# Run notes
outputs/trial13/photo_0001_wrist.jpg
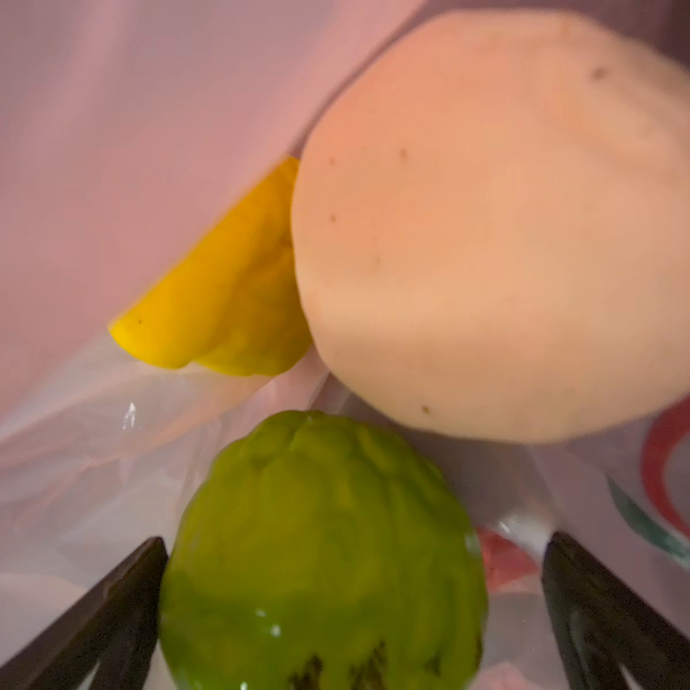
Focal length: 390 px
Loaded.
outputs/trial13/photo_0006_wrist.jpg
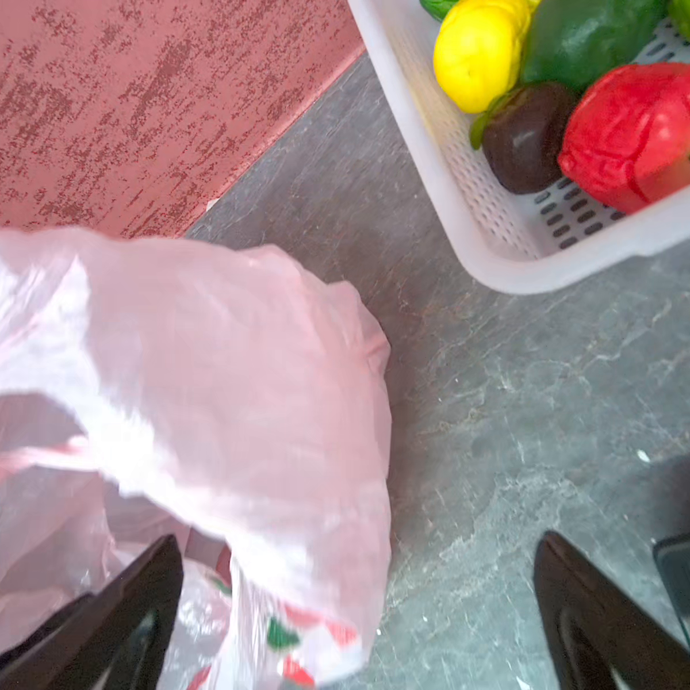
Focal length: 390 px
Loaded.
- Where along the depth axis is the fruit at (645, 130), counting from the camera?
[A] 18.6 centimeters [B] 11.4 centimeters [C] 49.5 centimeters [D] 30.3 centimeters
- [A] 18.6 centimeters
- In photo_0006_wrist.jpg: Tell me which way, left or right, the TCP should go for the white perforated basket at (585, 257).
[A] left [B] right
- [B] right
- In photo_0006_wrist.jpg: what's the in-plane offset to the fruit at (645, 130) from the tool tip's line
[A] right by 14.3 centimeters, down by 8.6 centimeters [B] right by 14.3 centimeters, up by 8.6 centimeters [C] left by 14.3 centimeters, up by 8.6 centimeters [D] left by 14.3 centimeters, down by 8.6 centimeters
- [B] right by 14.3 centimeters, up by 8.6 centimeters
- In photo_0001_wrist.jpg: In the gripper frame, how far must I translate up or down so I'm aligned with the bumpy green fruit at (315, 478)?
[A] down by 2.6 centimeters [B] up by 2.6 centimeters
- [B] up by 2.6 centimeters
